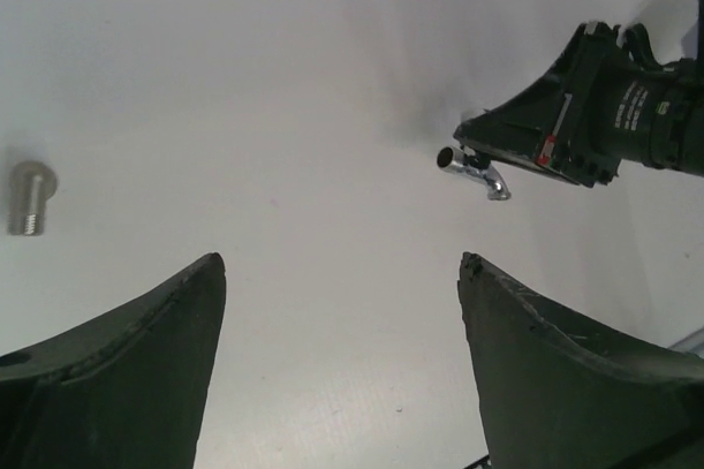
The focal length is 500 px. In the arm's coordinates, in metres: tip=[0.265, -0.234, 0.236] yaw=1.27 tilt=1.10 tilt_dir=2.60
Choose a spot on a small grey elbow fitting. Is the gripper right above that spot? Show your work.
Small grey elbow fitting: pixel (33, 182)
Going straight down, the gripper lands at: (211, 281)
Gap right in the image ≈ -0.111 m
Gap up in the image ≈ 0.058 m
Image right, in the arm's axes = (cos(yaw), sin(yaw)) = (cos(1.27), sin(1.27)) = (0.296, 0.955)
Image up, in the arm's axes = (-sin(yaw), cos(yaw)) = (-0.955, 0.296)
Move = gap right × image right + gap up × image up = -0.111 × (0.296, 0.955) + 0.058 × (-0.955, 0.296) = (-0.088, -0.089) m
Target = tip + move = (0.265, -0.234) + (-0.088, -0.089) = (0.177, -0.323) m
Length of the move = √((-0.088)² + (-0.089)²) = 0.125 m
Lined up (within 0.02 m)? 0.125 ≥ 0.02, so no
